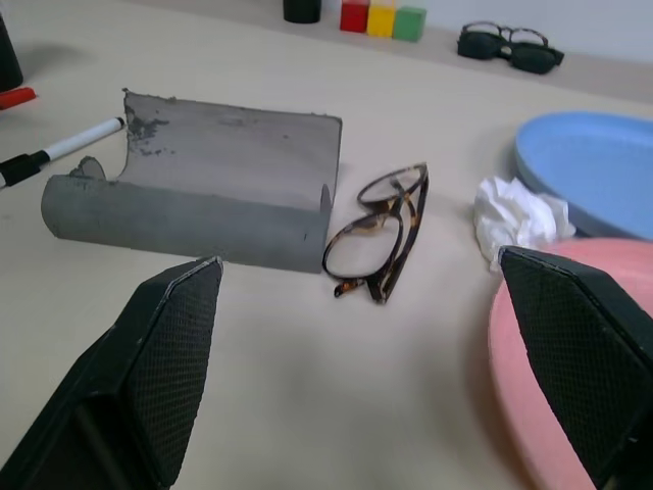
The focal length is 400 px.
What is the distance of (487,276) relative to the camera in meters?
0.228

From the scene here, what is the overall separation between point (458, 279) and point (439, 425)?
89 millimetres

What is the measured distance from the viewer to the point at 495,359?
0.508ft

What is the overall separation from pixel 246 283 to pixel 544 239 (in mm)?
165

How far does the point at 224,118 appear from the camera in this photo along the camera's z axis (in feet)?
0.886

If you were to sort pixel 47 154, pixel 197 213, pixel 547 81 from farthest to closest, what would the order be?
pixel 547 81 → pixel 47 154 → pixel 197 213

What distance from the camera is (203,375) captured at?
87 millimetres

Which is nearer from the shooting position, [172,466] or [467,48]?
[172,466]

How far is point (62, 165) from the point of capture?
0.284m

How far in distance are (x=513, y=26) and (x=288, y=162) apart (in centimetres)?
56.9

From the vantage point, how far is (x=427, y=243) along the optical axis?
246 millimetres

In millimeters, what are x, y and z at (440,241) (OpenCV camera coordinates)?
(73, -1, 249)

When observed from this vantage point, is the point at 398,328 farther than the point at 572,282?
Yes

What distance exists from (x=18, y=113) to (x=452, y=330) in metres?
0.383

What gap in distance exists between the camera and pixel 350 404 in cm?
16.4

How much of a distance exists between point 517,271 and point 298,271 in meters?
0.142

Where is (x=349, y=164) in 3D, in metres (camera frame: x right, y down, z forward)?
(0.022, -0.060, 0.310)

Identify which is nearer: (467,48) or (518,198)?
(518,198)

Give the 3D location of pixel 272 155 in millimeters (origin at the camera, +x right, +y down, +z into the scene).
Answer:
(-33, -60, 279)

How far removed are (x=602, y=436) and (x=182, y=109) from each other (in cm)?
27.8

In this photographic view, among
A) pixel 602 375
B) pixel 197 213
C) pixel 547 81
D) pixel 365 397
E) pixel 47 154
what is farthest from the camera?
pixel 547 81

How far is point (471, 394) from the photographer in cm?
17.1

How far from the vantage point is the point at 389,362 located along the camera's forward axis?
18.1 centimetres
